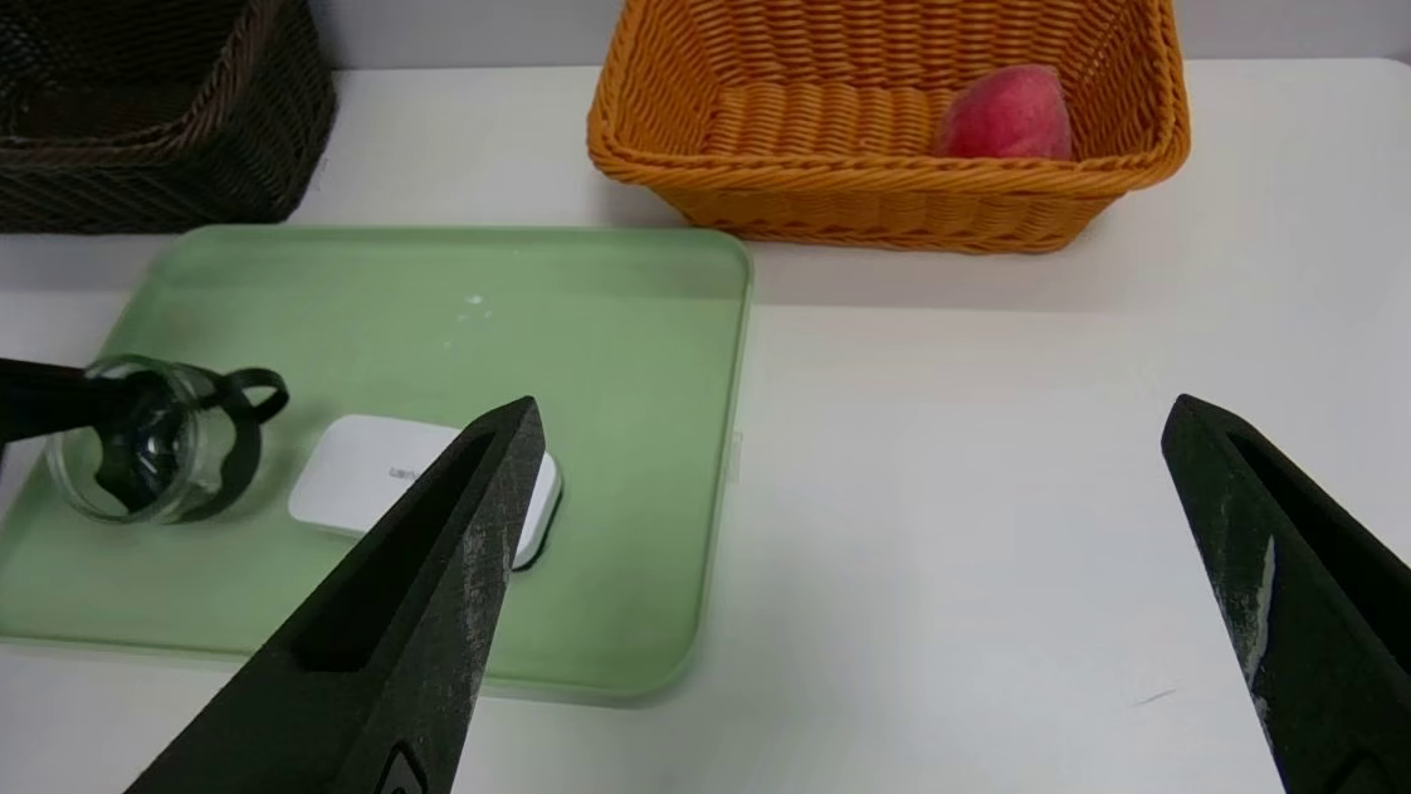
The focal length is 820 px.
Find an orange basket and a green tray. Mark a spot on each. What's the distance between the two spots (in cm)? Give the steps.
Orange basket: at (770, 98), depth ≈ 53.2 cm
Green tray: at (418, 325), depth ≈ 47.4 cm
Difference across the image ≈ 25.8 cm
Depth difference = 53.2 - 47.4 = 5.8 cm
Total distance = √(difference across the image² + depth difference²) = √(25.8² + 5.8²) = 26.4 cm
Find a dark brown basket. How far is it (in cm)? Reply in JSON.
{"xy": [150, 102], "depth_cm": 58.6}
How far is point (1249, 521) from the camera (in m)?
0.096
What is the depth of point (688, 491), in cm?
40.8
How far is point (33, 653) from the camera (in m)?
0.401
